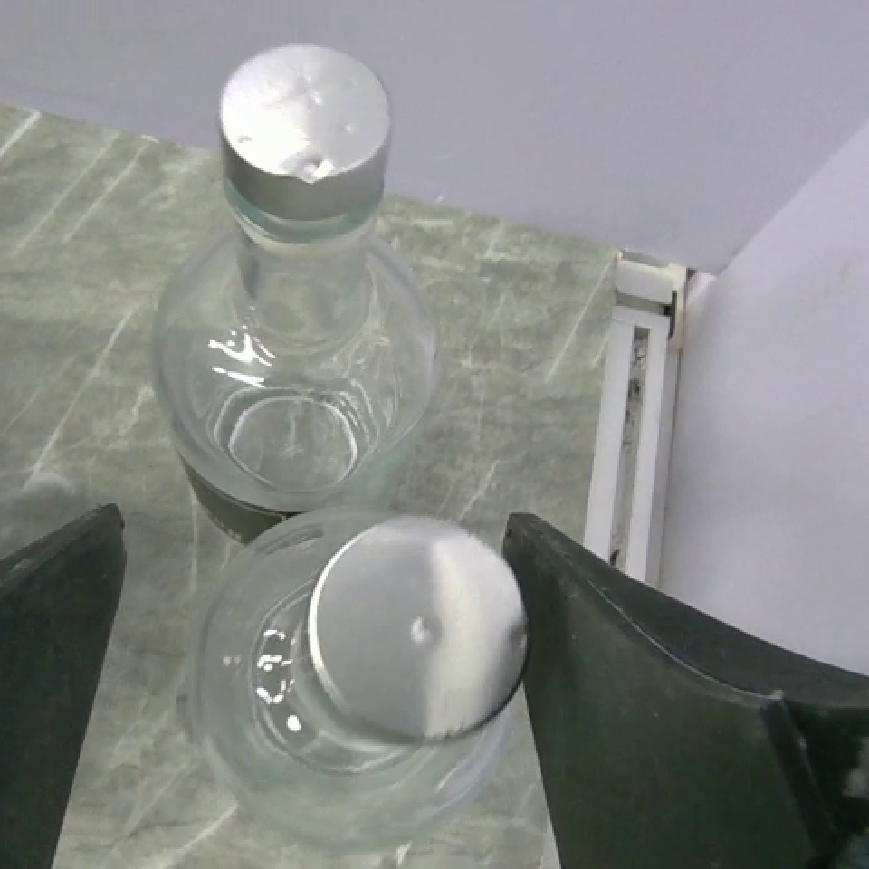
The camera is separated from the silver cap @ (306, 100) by 0.147 meters.
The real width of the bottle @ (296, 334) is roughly 0.077 meters.
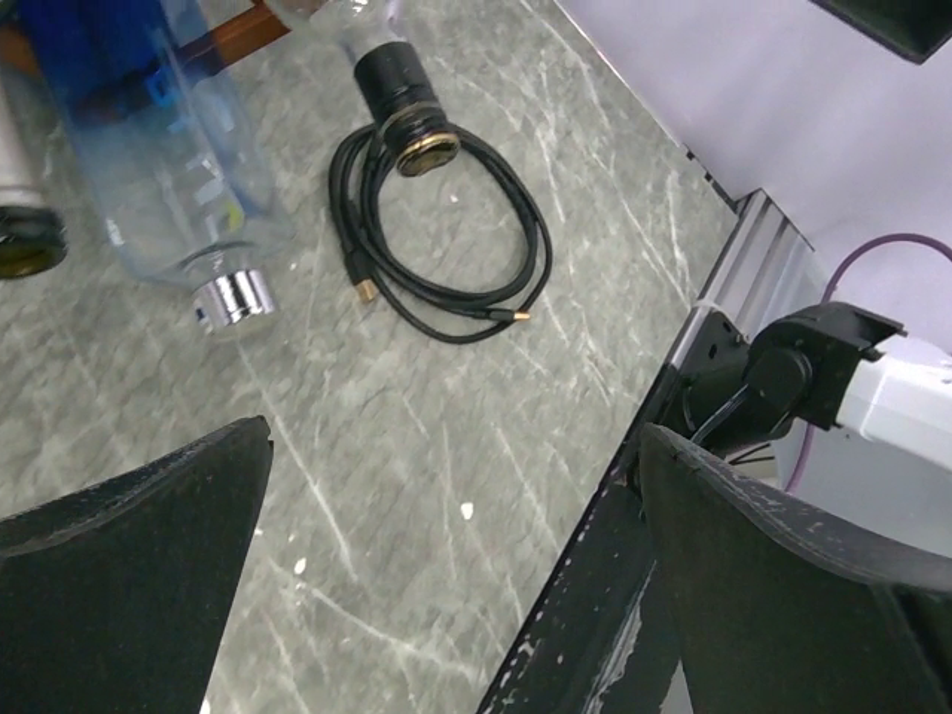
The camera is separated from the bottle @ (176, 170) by 0.268 meters.
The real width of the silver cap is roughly 0.032 meters.
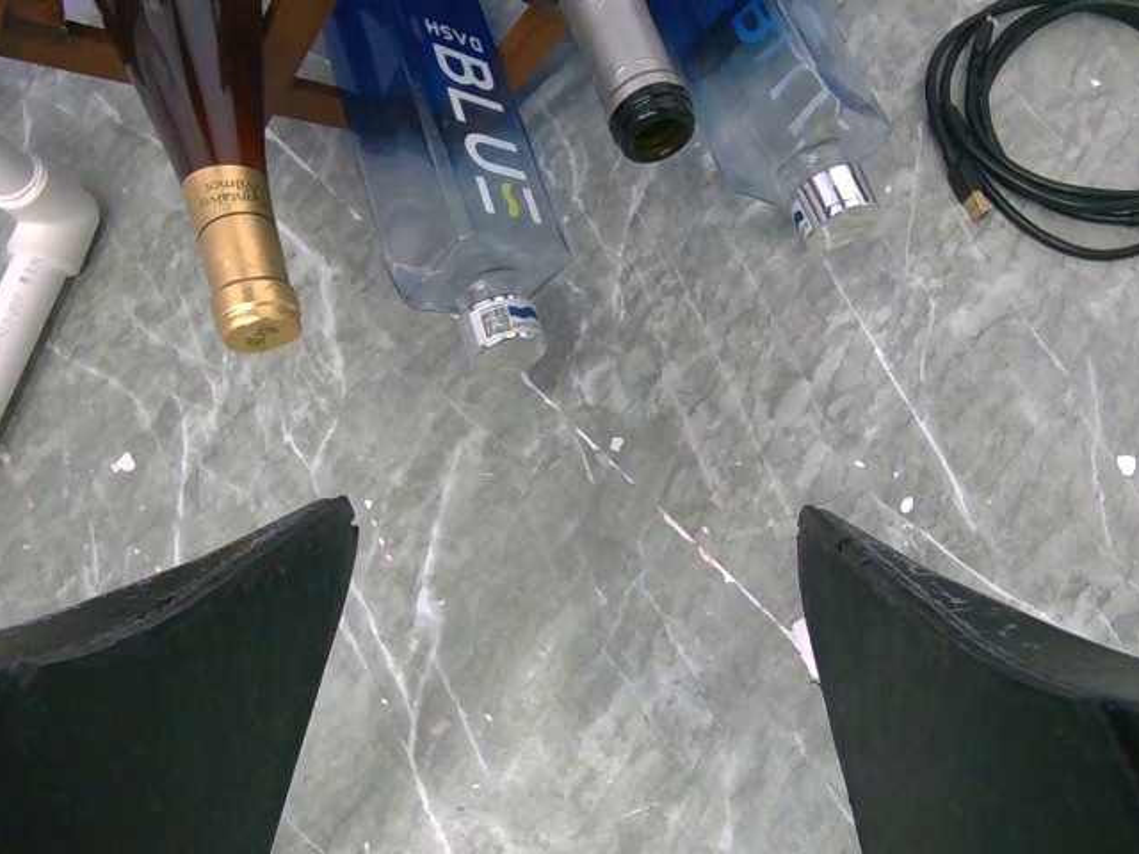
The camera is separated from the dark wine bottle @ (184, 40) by 0.283 meters.
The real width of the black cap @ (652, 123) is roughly 0.027 meters.
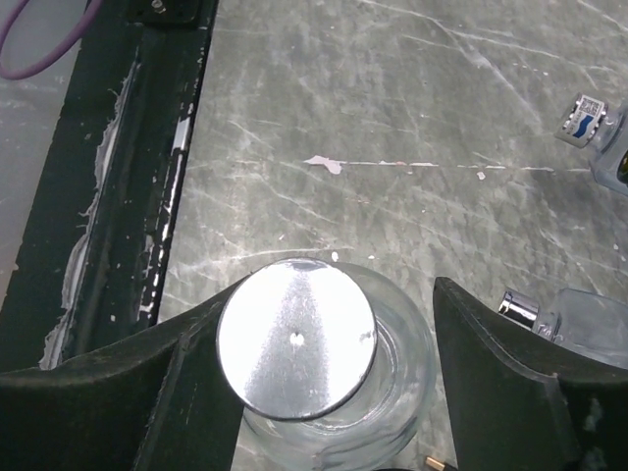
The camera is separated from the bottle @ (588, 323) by 0.231 meters.
